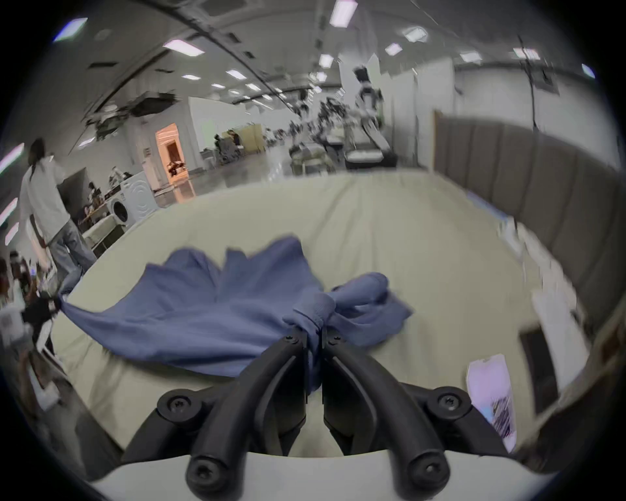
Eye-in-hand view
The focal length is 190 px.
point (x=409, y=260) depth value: 295 mm
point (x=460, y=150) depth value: 567 mm
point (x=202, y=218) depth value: 598 mm
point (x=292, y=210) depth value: 510 mm
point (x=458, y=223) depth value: 353 mm
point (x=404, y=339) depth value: 193 mm
